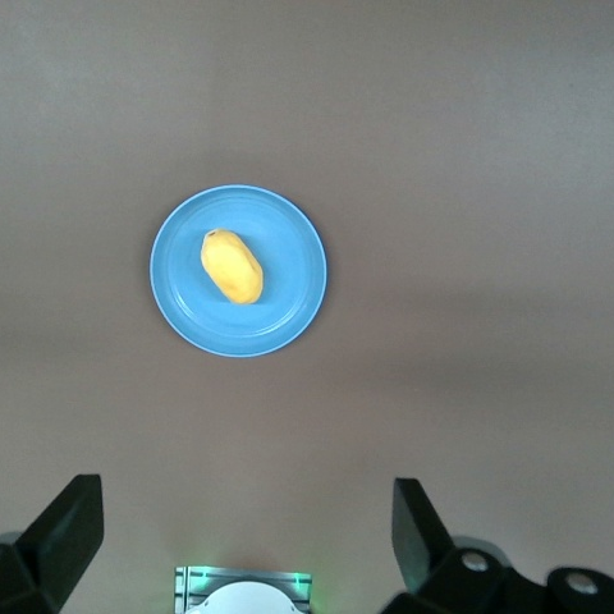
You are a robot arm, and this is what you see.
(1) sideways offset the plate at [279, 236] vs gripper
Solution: Right: 0.9 cm
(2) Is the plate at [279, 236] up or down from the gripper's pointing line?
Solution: Up
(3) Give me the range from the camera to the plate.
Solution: 55.8 cm
